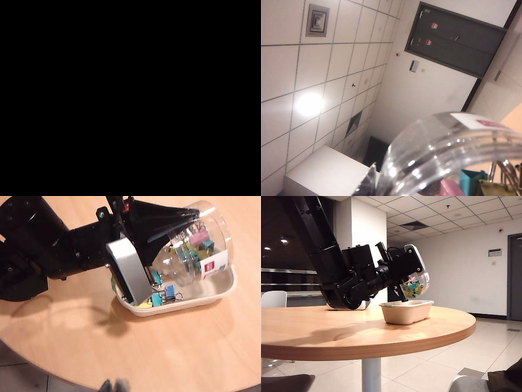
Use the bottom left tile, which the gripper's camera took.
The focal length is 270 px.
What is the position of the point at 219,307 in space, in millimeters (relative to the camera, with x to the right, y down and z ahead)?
(145, 21, 445)

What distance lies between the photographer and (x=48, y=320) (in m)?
0.432

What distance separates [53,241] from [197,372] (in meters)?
0.262

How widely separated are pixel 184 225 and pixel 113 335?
0.196m

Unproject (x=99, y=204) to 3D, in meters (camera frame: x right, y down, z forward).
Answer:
(-0.067, -0.193, 0.582)

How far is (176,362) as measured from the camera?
0.395 metres

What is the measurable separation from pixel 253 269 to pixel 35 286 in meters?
0.370

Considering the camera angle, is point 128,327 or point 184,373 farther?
point 128,327

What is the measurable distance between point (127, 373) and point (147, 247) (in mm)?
179

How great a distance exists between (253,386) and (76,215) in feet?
1.457

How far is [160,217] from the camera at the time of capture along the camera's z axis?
319 millimetres

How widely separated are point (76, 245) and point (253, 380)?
30.0 cm

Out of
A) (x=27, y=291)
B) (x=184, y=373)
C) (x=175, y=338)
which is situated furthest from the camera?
(x=175, y=338)

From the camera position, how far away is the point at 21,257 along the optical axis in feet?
1.072

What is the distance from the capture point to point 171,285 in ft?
1.517

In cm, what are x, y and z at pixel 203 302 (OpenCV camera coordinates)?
(11.1, 1.3, 41.1)

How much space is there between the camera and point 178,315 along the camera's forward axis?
0.437 m

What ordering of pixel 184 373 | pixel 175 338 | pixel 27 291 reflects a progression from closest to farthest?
pixel 27 291, pixel 184 373, pixel 175 338

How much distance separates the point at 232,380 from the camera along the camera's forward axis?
1.253 feet

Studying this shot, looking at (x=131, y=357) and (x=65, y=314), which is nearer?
(x=131, y=357)

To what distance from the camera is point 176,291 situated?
17.98 inches

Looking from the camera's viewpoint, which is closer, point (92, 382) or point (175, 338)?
point (92, 382)

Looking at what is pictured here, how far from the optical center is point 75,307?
444 millimetres
